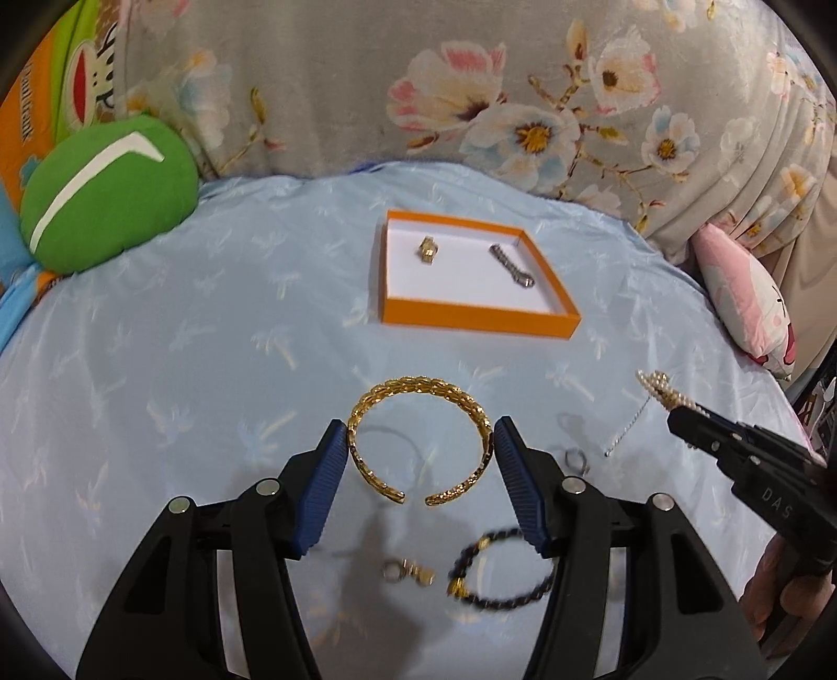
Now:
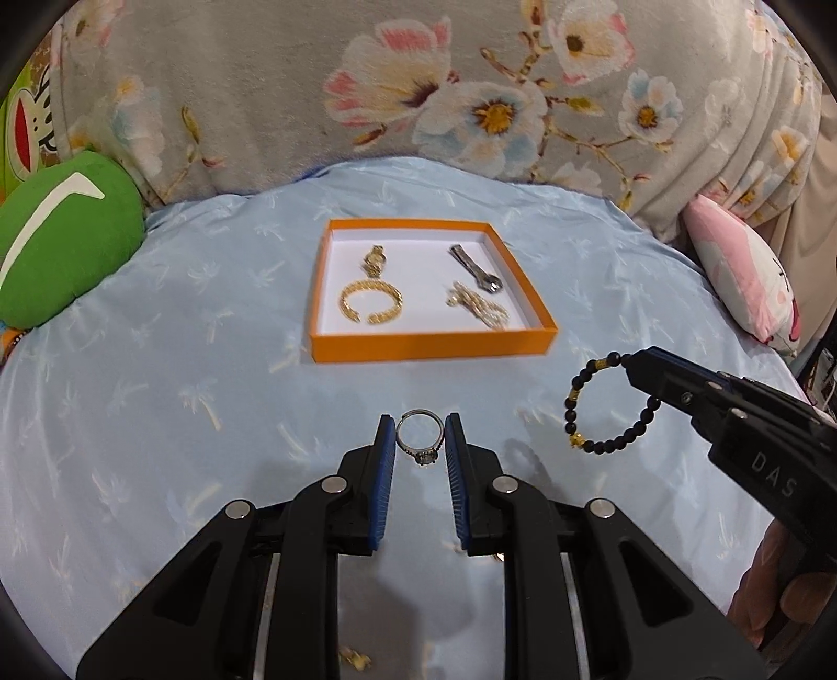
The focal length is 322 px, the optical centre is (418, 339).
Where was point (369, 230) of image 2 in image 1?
[422, 223]
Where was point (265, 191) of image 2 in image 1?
[320, 178]
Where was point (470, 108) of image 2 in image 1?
[513, 127]
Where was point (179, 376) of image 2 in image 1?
[250, 323]
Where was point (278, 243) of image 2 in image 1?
[339, 224]
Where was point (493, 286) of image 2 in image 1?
[527, 281]
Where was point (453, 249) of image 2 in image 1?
[493, 248]
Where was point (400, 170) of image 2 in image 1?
[447, 175]
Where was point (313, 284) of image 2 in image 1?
[374, 262]
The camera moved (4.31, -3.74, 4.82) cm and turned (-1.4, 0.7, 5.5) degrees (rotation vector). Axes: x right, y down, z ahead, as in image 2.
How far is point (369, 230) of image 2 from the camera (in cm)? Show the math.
Match in image 1: (422, 223)
Lens distortion: small
With the camera's turn undone = (422, 223) rotated by (1.4, -0.7, -5.5) degrees = (406, 214)
Shift in x = 406 − 369 = 37 px
Pixels from centre = 406 − 418 = -12 px
Depth = (focal length × move right − pixels from centre × move ahead) / shift = (322 × 4.31 − (-12) × 4.82) / 37 = (1387.82 − (-57.84)) / 37 = 1445.66 / 37 = 39.1 cm
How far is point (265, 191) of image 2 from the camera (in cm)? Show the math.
Match in image 1: (320, 178)
Lens distortion: too large to triangulate
Depth ≈ 43.6 cm
